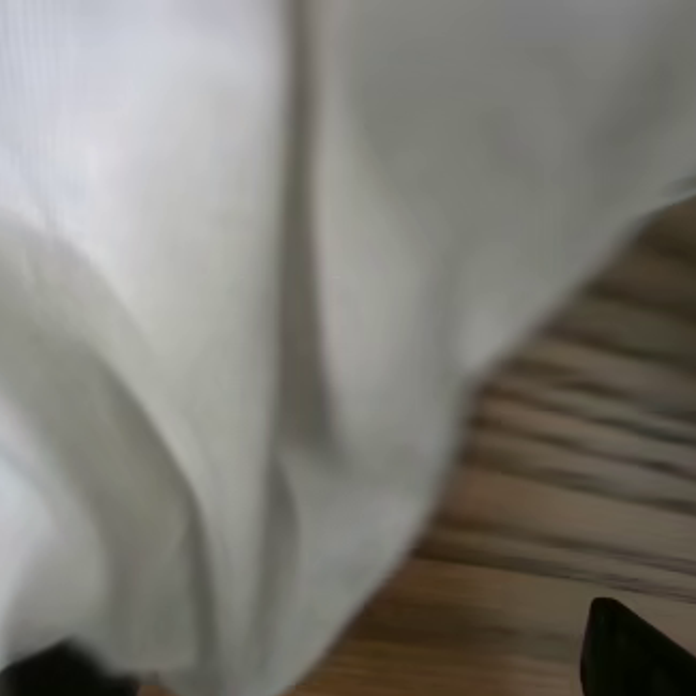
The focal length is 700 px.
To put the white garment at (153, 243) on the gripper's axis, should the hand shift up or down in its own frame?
up

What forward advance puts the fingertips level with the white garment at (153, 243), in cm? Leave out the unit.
1.6

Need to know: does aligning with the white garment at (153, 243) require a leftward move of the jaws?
Yes.

